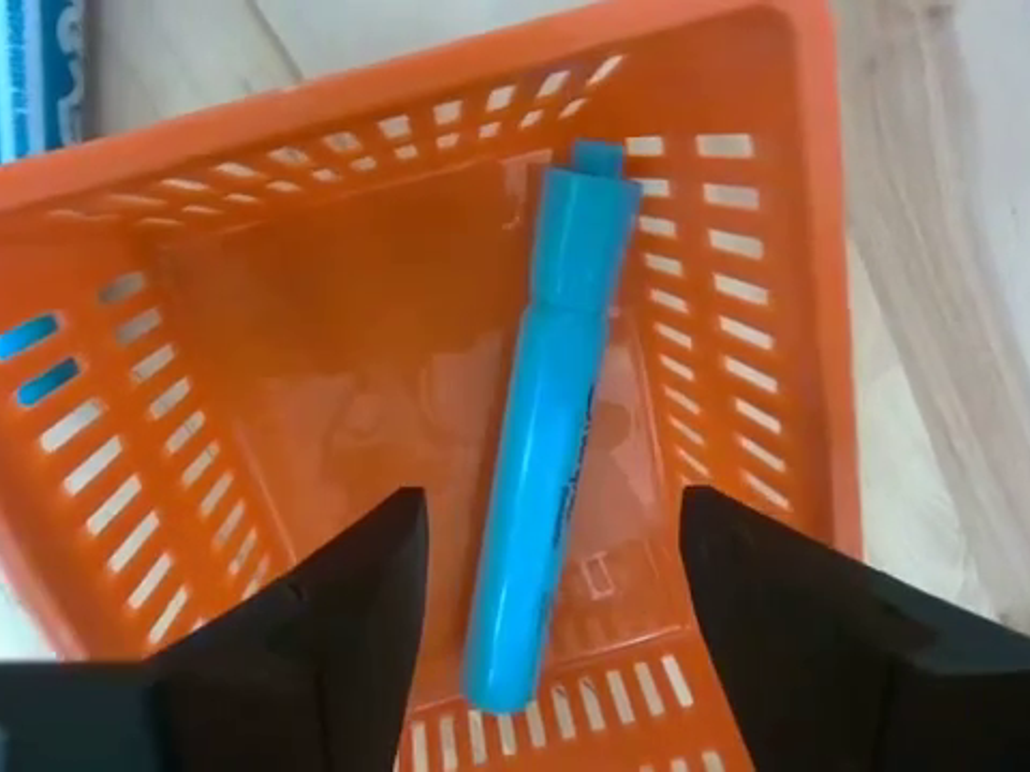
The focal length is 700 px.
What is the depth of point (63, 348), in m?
0.100
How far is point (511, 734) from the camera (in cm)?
16.3
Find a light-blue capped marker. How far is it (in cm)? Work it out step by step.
Pixel: (537, 429)
Endpoints: (487, 710), (600, 142)
Size in pixels = sqrt((600 - 487)^2 + (710 - 142)^2) = 579 px
Real size ≈ 11.7 cm
Distance from the camera = focal length * real size / size in pixels = 700 * 11.7 / 579 = 14.1 cm
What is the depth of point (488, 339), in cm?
14.3
